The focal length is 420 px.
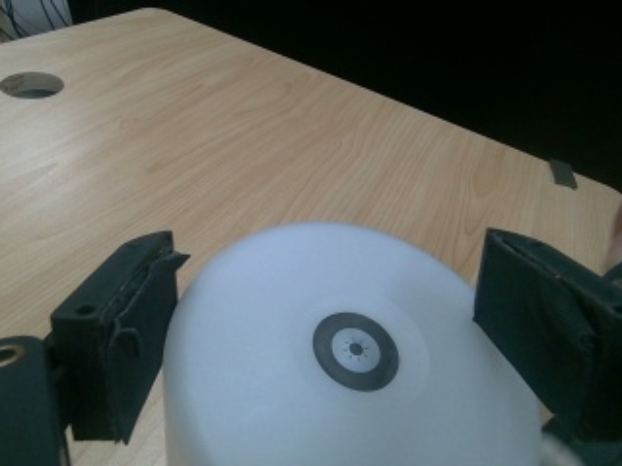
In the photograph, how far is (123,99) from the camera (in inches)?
14.33

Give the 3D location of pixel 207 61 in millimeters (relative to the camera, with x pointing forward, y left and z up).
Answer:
(454, 114, 188)

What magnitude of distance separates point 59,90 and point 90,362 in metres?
0.377

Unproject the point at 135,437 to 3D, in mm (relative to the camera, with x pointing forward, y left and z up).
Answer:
(176, 76, -89)

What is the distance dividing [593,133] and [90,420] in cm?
61.8

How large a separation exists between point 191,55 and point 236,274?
43.6cm

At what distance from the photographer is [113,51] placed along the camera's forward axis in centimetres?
42.6

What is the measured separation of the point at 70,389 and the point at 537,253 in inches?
3.36

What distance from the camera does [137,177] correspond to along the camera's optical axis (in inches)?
11.60

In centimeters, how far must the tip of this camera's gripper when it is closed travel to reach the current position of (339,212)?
20.6

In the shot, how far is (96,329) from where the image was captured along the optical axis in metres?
0.061

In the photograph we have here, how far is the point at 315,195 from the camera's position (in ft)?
1.068

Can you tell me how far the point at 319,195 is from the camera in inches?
12.86

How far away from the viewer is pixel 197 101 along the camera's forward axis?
389mm

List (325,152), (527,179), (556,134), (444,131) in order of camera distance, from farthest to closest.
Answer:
(556,134), (444,131), (527,179), (325,152)

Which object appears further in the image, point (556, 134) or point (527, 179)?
point (556, 134)

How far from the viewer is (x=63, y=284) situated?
0.220 metres

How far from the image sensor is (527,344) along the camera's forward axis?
79mm

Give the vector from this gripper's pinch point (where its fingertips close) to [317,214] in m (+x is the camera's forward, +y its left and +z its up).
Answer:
(0.195, -0.003, 0.021)

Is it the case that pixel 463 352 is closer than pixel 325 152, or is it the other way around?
pixel 463 352

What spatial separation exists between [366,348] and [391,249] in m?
0.028

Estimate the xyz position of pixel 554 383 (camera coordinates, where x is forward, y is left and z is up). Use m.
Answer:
(0.073, -0.040, -0.025)

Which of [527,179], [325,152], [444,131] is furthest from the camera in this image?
[444,131]

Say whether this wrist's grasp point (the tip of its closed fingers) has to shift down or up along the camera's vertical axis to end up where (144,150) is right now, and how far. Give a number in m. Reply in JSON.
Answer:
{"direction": "up", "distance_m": 0.072}

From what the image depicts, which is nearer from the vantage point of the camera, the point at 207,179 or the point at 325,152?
the point at 207,179

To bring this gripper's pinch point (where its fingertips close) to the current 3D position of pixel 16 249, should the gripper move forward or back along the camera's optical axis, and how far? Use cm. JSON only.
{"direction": "forward", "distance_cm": 11.5}
